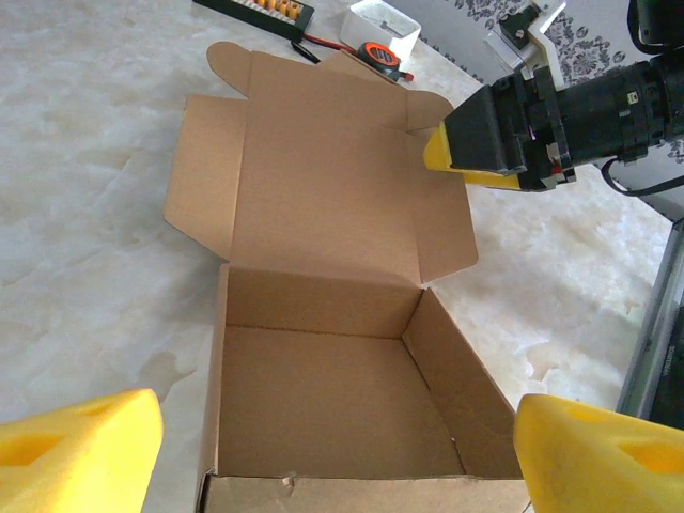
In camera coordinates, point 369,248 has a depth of 30.8 cm.
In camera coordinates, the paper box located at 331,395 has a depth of 27.4 cm.
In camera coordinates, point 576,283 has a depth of 43.3 cm.
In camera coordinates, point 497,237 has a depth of 43.6 cm.
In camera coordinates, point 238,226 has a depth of 28.6 cm.
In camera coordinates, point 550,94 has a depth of 27.0 cm.
